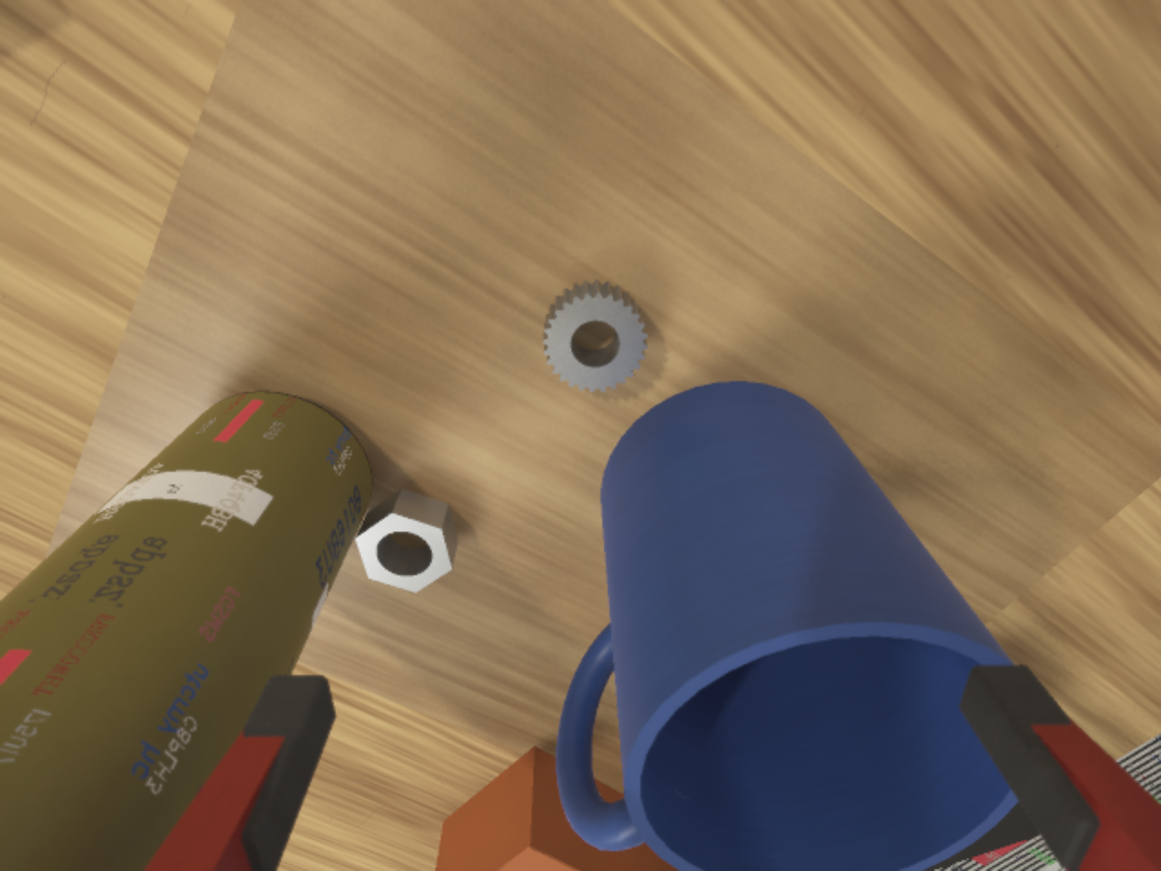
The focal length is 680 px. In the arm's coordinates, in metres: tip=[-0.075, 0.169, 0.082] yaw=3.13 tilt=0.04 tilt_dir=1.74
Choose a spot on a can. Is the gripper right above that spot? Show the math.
Can: at (167, 628)
Going straight down, the gripper lands at: (605, 370)
Error right in the picture ~ -0.078 m
Error up in the picture ~ -0.008 m
Picture right, in the arm's axes = (cos(yaw), sin(yaw)) = (cos(3.13), sin(3.13)) = (-1.000, 0.012)
Picture up, in the arm's axes = (-sin(yaw), cos(yaw)) = (-0.012, -1.000)
Move = error right * picture right + error up * picture up = -0.078 * (-1.000, 0.012) + (-0.008) * (-0.012, -1.000) = (0.078, 0.007) m
Target = tip + move = (-0.075, 0.169) + (0.078, 0.007) = (0.003, 0.176) m
Length of the move = sqrt(0.078**2 + 0.007**2) = 0.078 m
Lined up (within 0.02 m)? 0.078 >= 0.02, so no
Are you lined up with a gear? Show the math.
Gear: at (601, 360)
Going straight down, the gripper lands at: (605, 370)
Error right in the picture ~ -0.001 m
Error up in the picture ~ 0.007 m
Picture right, in the arm's axes = (cos(yaw), sin(yaw)) = (cos(3.13), sin(3.13)) = (-1.000, 0.012)
Picture up, in the arm's axes = (-sin(yaw), cos(yaw)) = (-0.012, -1.000)
Move = error right * picture right + error up * picture up = -0.001 * (-1.000, 0.012) + 0.007 * (-0.012, -1.000) = (0.001, -0.007) m
Target = tip + move = (-0.075, 0.169) + (0.001, -0.007) = (-0.074, 0.162) m
Length of the move = sqrt(0.001**2 + (-0.007)**2) = 0.007 m
Lined up (within 0.02 m)? 0.007 < 0.02, so yes
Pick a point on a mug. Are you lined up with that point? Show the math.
Mug: at (800, 726)
Going straight down, the gripper lands at: (605, 370)
Error right in the picture ~ 0.048 m
Error up in the picture ~ -0.074 m
Picture right, in the arm's axes = (cos(yaw), sin(yaw)) = (cos(3.13), sin(3.13)) = (-1.000, 0.012)
Picture up, in the arm's axes = (-sin(yaw), cos(yaw)) = (-0.012, -1.000)
Move = error right * picture right + error up * picture up = 0.048 * (-1.000, 0.012) + (-0.074) * (-0.012, -1.000) = (-0.047, 0.075) m
Target = tip + move = (-0.075, 0.169) + (-0.047, 0.075) = (-0.122, 0.244) m
Length of the move = sqrt((-0.047)**2 + 0.075**2) = 0.089 m
Lined up (within 0.02 m)? 0.089 >= 0.02, so no
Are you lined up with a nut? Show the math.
Nut: at (400, 557)
Going straight down, the gripper lands at: (605, 370)
Error right in the picture ~ -0.063 m
Error up in the picture ~ -0.059 m
Picture right, in the arm's axes = (cos(yaw), sin(yaw)) = (cos(3.13), sin(3.13)) = (-1.000, 0.012)
Picture up, in the arm's axes = (-sin(yaw), cos(yaw)) = (-0.012, -1.000)
Move = error right * picture right + error up * picture up = -0.063 * (-1.000, 0.012) + (-0.059) * (-0.012, -1.000) = (0.064, 0.058) m
Target = tip + move = (-0.075, 0.169) + (0.064, 0.058) = (-0.011, 0.227) m
Length of the move = sqrt(0.064**2 + 0.058**2) = 0.086 m
Lined up (within 0.02 m)? 0.086 >= 0.02, so no
